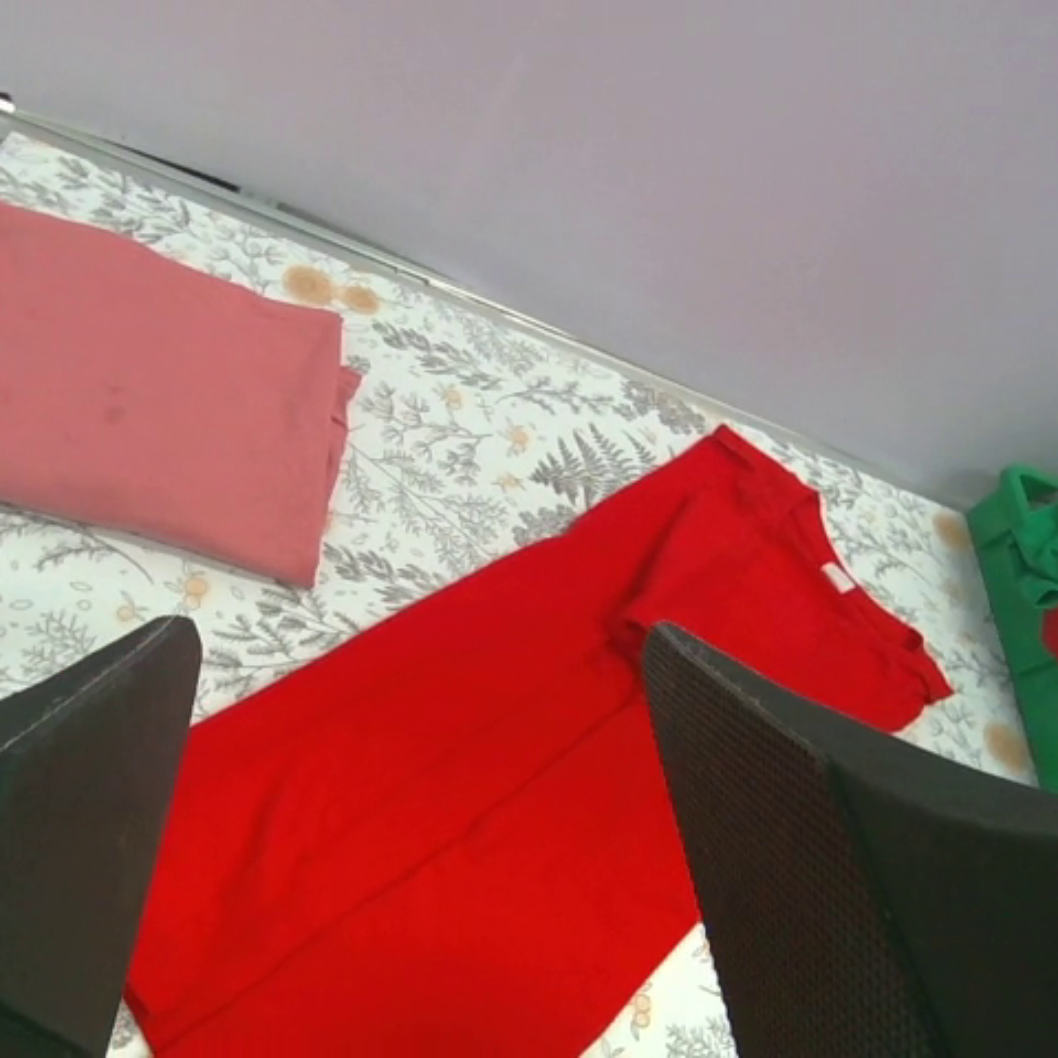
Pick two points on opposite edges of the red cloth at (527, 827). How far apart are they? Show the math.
Physical size ≈ 24.9 cm
Opposite edges: (405, 611), (625, 1000)
Size in pixels = sqrt((625 - 405)^2 + (1000 - 611)^2) = 447 px
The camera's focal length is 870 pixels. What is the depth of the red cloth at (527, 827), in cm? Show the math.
Depth = focal length * physical size / size in pixels = 870 * 24.9 / 447 = 48.5 cm
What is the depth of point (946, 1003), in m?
0.066
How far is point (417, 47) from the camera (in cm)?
57.3
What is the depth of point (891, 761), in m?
0.087
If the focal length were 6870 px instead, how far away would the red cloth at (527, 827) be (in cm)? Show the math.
Depth = focal length * physical size / size in pixels = 6870 * 24.9 / 447 = 382.7 cm
